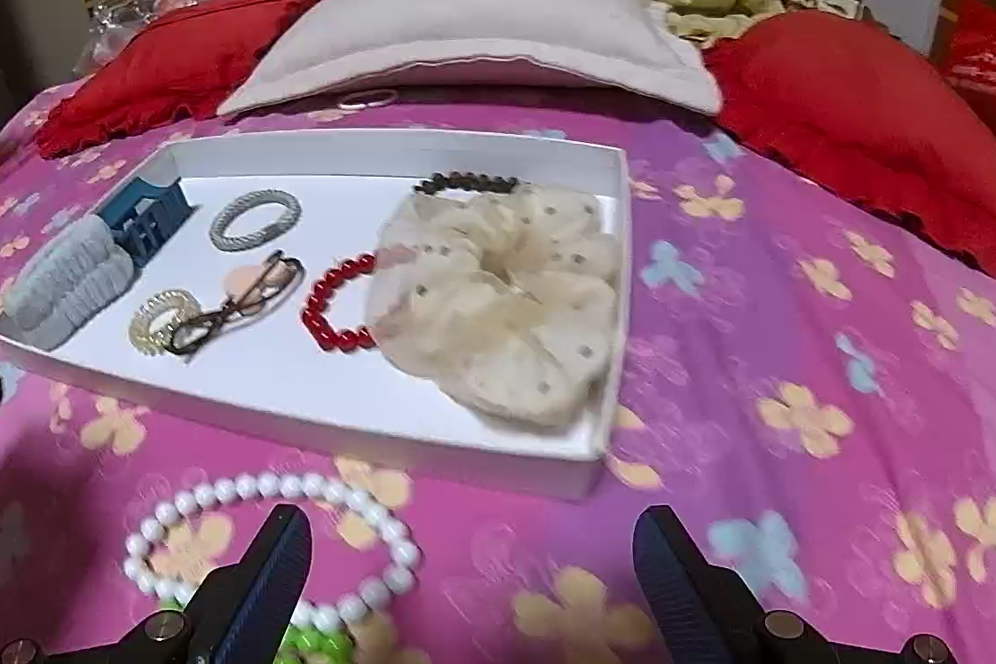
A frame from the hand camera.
Suppose you trimmed away the left half of the picture. Would most of the white tray at (264,378) remain? Answer in JSON.
Answer: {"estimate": "no"}
Does the part of the white tray at (264,378) lie within pixel columns width / 2 to width? Answer in JSON.
Answer: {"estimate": "no"}
